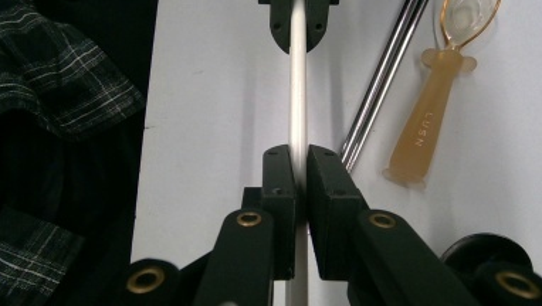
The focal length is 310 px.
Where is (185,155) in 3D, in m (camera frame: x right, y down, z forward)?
(-0.048, 0.001, 0.170)

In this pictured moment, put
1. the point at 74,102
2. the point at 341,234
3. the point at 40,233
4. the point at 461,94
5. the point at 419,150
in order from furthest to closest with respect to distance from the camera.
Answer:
the point at 74,102, the point at 40,233, the point at 461,94, the point at 419,150, the point at 341,234

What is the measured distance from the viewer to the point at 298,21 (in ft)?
0.347

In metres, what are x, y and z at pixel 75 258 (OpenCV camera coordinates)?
(-0.155, 0.084, 0.242)

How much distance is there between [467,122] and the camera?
16.6 cm

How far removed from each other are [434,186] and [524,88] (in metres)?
0.076

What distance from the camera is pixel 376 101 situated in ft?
0.562

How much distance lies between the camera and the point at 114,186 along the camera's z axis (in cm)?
26.6

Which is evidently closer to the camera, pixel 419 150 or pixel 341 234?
pixel 341 234

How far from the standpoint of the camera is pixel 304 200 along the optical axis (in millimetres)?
89

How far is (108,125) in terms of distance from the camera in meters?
0.263

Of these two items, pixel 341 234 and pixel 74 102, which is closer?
pixel 341 234

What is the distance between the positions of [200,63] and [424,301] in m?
0.170

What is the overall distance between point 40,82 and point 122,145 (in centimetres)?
7.9

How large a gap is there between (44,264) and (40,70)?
0.152m

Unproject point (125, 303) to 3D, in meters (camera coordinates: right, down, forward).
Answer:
(-0.023, 0.023, 0.048)

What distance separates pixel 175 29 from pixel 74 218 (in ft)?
0.572

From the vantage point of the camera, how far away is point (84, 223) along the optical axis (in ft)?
0.823

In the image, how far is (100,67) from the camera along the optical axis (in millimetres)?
250

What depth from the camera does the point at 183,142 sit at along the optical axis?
0.172 m

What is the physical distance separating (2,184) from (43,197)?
2.7cm

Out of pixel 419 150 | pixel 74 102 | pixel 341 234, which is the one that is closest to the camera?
pixel 341 234

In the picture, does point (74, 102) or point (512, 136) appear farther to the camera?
point (74, 102)
